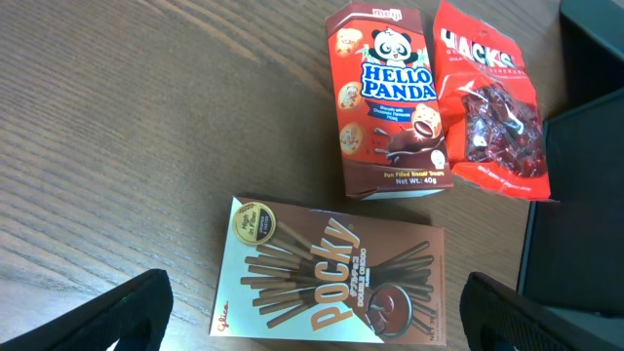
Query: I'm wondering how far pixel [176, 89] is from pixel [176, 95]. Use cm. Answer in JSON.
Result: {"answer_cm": 0.4}
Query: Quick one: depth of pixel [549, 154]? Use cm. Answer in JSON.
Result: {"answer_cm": 29.2}
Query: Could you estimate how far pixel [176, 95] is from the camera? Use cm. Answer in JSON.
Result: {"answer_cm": 21.6}
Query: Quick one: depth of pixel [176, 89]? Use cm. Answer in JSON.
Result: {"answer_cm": 21.7}
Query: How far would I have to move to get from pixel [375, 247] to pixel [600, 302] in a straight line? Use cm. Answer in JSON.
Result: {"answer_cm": 14.8}
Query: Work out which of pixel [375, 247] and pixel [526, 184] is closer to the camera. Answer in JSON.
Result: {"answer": "pixel [375, 247]"}
